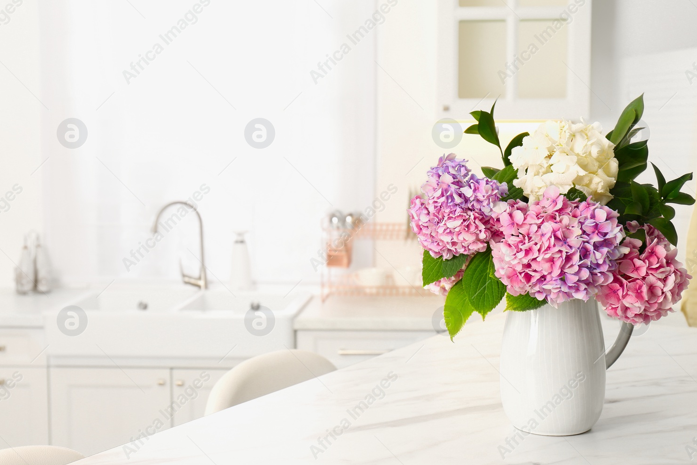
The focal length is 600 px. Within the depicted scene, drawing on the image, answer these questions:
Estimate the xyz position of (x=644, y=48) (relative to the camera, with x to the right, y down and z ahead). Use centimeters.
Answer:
(115, -72, 232)

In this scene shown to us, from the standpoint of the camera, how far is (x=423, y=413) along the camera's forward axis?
0.94 m

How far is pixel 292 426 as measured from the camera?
0.89 metres

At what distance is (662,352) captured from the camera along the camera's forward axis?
4.09ft

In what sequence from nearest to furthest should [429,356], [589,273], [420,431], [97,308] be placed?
[589,273], [420,431], [429,356], [97,308]

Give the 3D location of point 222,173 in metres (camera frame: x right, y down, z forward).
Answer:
(-0.54, -0.26, 2.60)

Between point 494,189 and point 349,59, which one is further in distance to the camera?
point 349,59

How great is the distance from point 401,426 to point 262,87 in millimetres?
1964

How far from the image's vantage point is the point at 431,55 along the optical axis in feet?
8.10

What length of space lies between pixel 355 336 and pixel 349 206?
0.69 metres

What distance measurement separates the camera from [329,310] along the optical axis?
2167 millimetres

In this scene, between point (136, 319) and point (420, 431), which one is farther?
point (136, 319)

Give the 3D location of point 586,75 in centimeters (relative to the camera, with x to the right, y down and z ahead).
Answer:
(84, -56, 211)

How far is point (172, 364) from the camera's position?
207cm

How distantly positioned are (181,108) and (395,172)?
97 centimetres

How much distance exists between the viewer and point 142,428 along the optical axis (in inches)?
82.8

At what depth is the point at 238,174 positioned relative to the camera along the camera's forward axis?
260 cm

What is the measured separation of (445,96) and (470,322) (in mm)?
903

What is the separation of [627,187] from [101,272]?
2.37 metres

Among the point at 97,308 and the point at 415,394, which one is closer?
the point at 415,394

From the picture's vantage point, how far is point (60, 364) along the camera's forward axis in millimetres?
2085

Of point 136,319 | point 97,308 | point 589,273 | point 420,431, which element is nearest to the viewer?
point 589,273

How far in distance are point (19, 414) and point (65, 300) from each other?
1.50 ft
